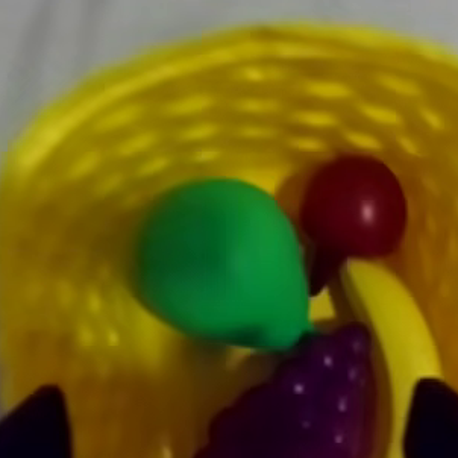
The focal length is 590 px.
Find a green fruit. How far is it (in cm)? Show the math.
Location: (220, 282)
Endpoints: (135, 264), (301, 264)
Span in the image = 301 - 135 = 166 px
Actual span ~ 7.0 cm
Distance from the camera = focal length * actual span / span in the image = 590 * 7.0 / 166 = 24.9 cm
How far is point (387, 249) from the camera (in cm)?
26.8
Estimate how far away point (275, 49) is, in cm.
21.0
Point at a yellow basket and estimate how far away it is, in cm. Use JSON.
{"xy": [241, 105], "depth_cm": 23.2}
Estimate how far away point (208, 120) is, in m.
0.24
